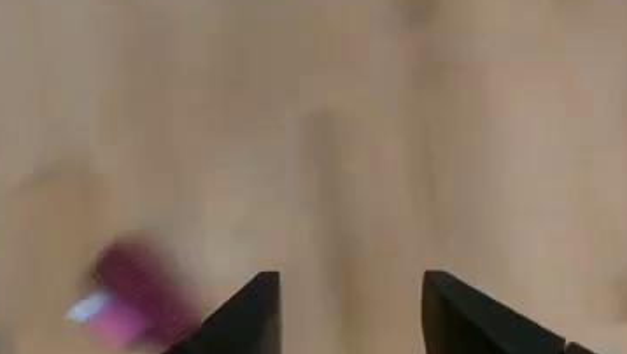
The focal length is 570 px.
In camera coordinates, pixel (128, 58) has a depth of 9.8in.
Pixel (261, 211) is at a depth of 9.5in.
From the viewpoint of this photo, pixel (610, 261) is 9.5in away.
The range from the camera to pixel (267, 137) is 9.7in.
